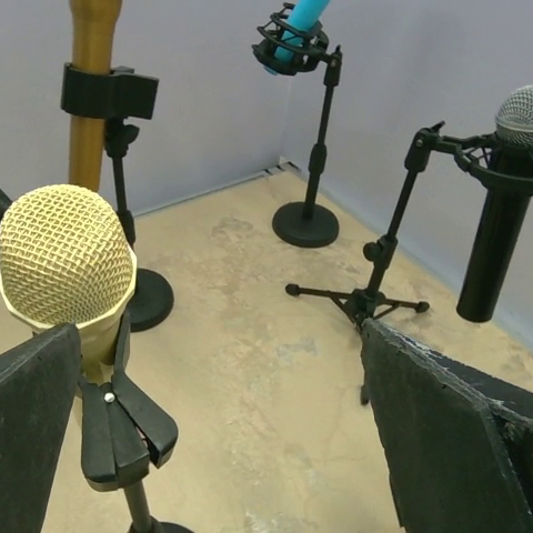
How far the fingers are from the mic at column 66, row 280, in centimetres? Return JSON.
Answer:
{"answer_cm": 5.3}
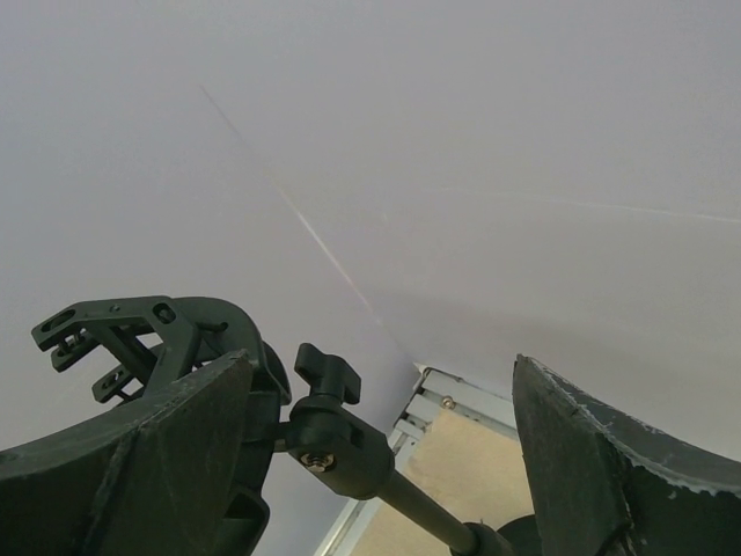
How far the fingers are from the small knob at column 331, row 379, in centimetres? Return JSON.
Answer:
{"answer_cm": 1.9}
